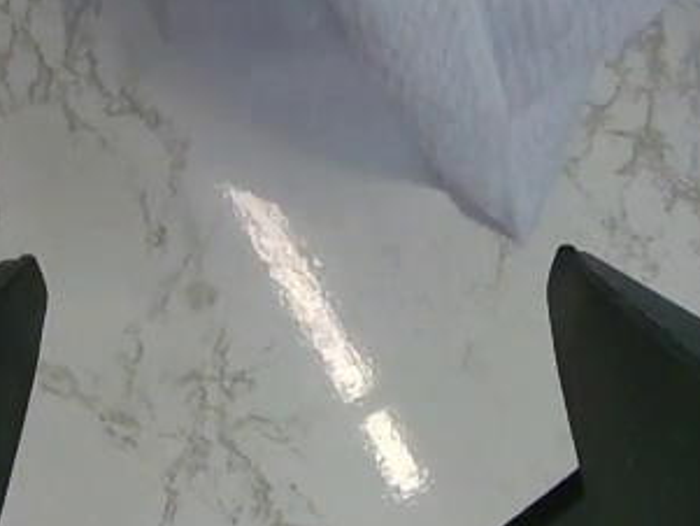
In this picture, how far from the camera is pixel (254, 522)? Pixel (254, 522) sits about 0.40 meters away.
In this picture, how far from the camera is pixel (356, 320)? Pixel (356, 320) sits about 0.41 meters away.
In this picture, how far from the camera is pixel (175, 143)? Pixel (175, 143) sits about 0.37 meters away.
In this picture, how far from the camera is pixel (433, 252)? Pixel (433, 252) sits about 0.42 meters away.
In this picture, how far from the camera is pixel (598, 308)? Pixel (598, 308) sits about 0.13 meters away.
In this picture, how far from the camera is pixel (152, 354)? Pixel (152, 354) sits about 0.38 meters away.
